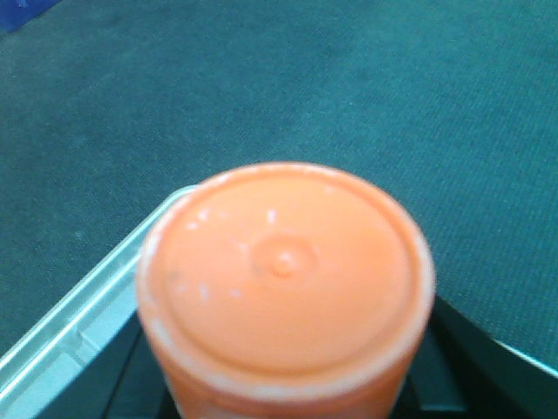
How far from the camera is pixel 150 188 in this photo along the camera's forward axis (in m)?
0.244

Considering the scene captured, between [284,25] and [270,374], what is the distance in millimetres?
309

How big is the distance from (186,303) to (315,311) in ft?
0.067

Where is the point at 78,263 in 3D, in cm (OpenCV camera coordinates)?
(-10.1, 3.5, 21.9)

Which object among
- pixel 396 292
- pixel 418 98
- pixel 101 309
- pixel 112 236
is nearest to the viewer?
pixel 396 292

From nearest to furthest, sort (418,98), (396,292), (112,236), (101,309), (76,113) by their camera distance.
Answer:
(396,292), (101,309), (112,236), (418,98), (76,113)

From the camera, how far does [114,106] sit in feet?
0.966

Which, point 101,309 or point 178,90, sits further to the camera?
point 178,90

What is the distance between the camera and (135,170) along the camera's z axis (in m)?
0.255

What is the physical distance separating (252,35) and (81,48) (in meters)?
0.139

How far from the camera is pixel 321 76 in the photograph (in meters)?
0.287

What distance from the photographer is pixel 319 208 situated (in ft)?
0.264

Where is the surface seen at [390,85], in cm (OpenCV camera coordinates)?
(7.0, -6.8, 27.3)

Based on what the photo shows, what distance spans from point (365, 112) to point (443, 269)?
0.360 ft

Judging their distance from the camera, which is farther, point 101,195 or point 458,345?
point 101,195

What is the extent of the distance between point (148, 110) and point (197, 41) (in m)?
0.079

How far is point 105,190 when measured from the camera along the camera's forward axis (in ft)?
0.812

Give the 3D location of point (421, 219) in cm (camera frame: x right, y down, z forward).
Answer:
(6.9, 1.2, 21.0)

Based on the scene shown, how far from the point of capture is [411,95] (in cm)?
26.4

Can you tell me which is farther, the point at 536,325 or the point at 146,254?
the point at 536,325

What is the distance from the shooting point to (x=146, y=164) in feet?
0.842

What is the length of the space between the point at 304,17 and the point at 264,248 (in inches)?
11.63

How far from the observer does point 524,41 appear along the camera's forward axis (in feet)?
0.917
